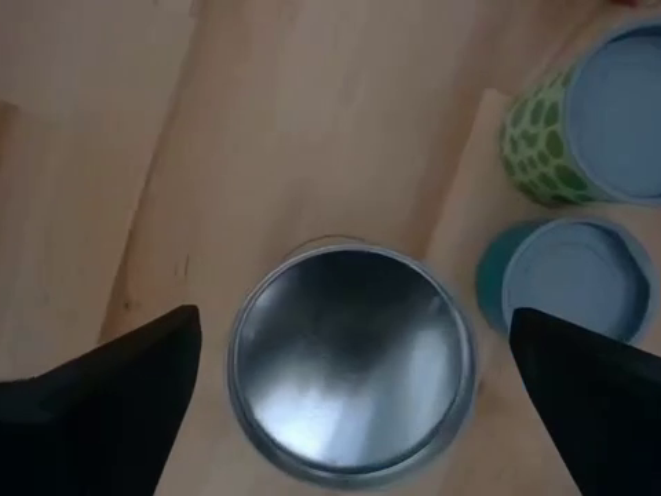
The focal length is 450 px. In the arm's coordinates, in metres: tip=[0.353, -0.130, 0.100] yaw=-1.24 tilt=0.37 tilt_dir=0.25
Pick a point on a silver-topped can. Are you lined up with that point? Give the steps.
Silver-topped can: pixel (349, 361)
Going straight down, the gripper lands at: (361, 325)
Error right in the image ~ -0.003 m
Error up in the image ~ -0.009 m
Image right, in the arm's axes = (cos(yaw), sin(yaw)) = (cos(-1.24), sin(-1.24)) = (0.325, -0.946)
Image up, in the arm's axes = (-sin(yaw), cos(yaw)) = (0.946, 0.325)
Move = error right * image right + error up * image up = -0.003 * (0.325, -0.946) + (-0.009) * (0.946, 0.325) = (-0.009, 0.000) m
New position = tip + move = (0.353, -0.130) + (-0.009, 0.000) = (0.344, -0.130) m
Distance to move = sqrt((-0.009)**2 + 0.000**2) = 0.009 m
Lined up (within 0.02 m)? 0.009 < 0.02, so yes
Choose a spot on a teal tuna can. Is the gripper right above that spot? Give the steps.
Teal tuna can: pixel (572, 277)
Going straight down, the gripper lands at: (361, 325)
Error right in the image ~ 0.099 m
Error up in the image ~ 0.009 m
Image right, in the arm's axes = (cos(yaw), sin(yaw)) = (cos(-1.24), sin(-1.24)) = (0.325, -0.946)
Image up, in the arm's axes = (-sin(yaw), cos(yaw)) = (0.946, 0.325)
Move = error right * image right + error up * image up = 0.099 * (0.325, -0.946) + 0.009 * (0.946, 0.325) = (0.041, -0.091) m
New position = tip + move = (0.353, -0.130) + (0.041, -0.091) = (0.394, -0.221) m
Distance to move = sqrt(0.041**2 + (-0.091)**2) = 0.100 m
Lined up (within 0.02 m)? 0.100 >= 0.02, so no
